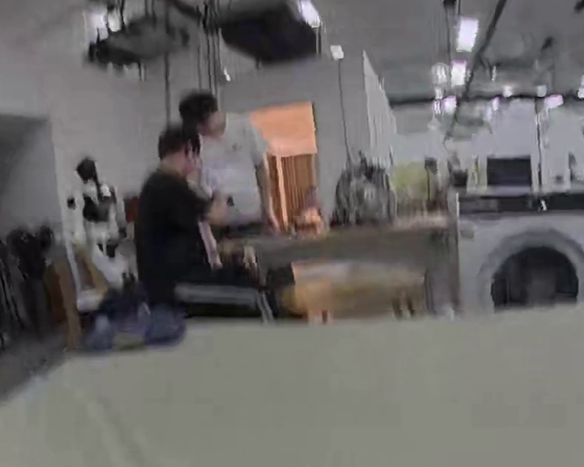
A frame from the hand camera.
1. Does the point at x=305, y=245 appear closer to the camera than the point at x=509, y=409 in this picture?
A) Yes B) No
B
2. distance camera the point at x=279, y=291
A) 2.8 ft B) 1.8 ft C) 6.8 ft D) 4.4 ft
C
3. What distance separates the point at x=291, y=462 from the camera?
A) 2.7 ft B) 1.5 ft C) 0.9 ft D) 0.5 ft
B
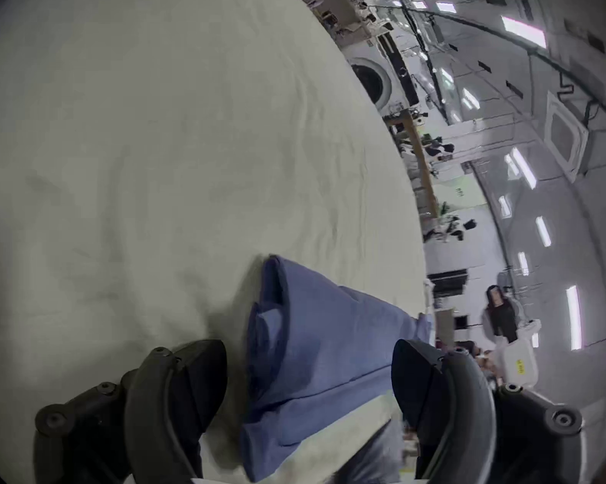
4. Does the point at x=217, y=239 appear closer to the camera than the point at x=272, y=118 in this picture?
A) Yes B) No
A
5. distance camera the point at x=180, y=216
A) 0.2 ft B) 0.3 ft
B
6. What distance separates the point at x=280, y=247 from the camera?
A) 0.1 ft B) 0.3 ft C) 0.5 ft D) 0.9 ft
C
